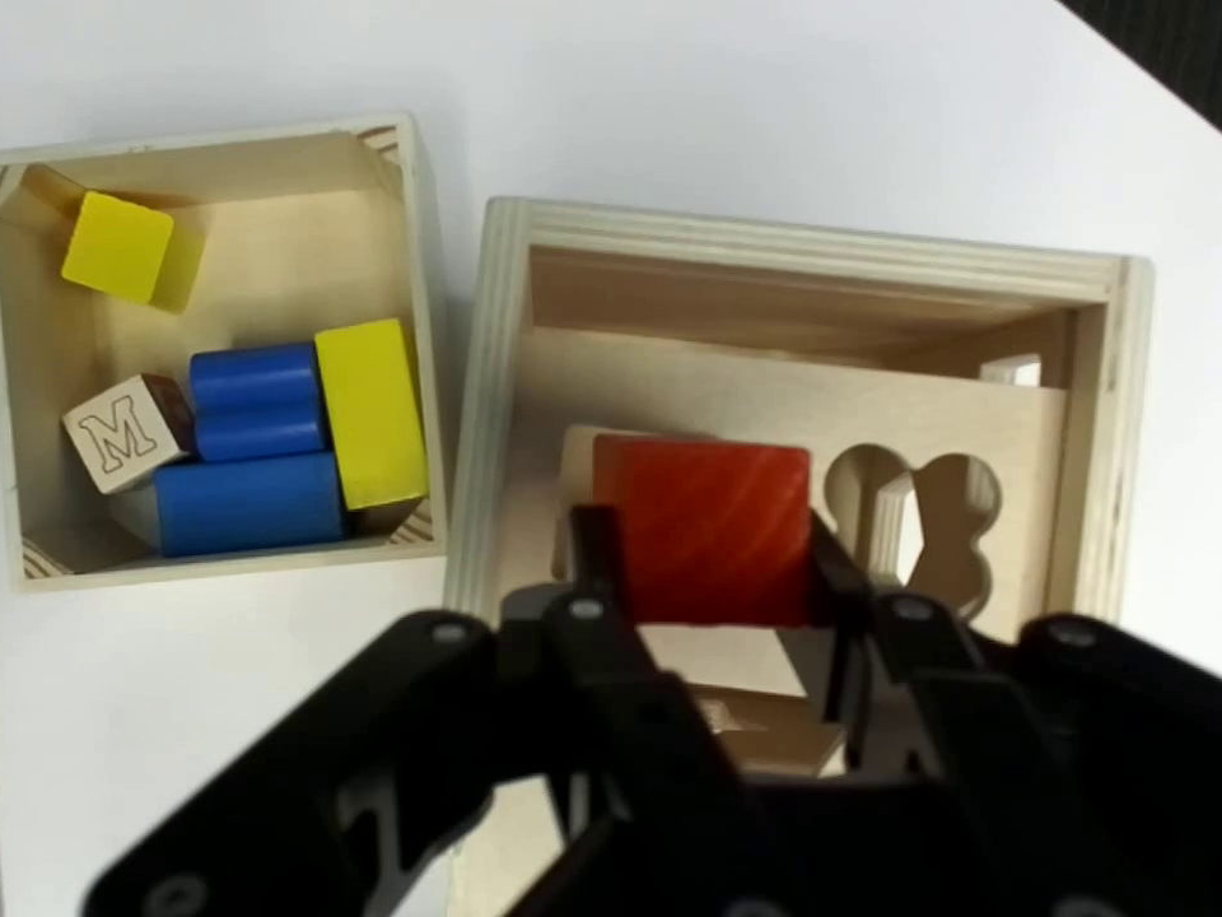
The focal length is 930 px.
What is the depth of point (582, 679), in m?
0.10
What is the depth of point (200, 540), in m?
0.31
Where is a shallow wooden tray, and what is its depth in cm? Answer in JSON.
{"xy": [205, 145], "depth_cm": 27.8}
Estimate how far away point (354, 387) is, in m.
0.30
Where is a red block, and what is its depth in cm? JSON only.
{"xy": [717, 508], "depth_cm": 15.0}
